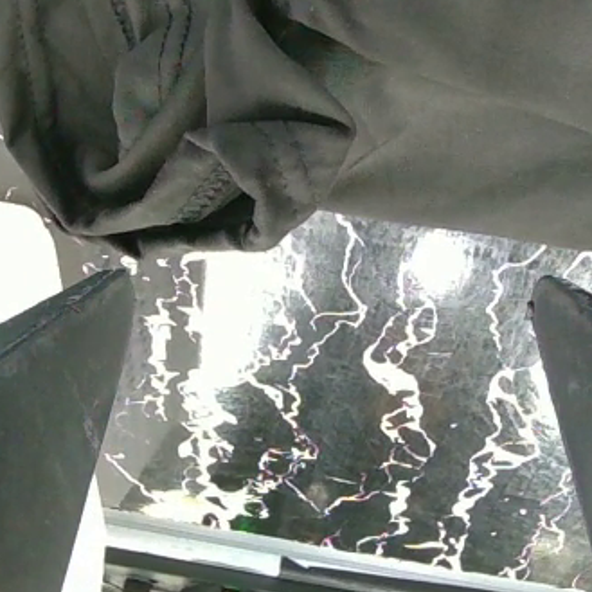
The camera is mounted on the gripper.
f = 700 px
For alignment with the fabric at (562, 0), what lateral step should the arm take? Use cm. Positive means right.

+6

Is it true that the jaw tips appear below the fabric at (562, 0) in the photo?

yes

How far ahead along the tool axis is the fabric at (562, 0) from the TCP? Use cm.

7

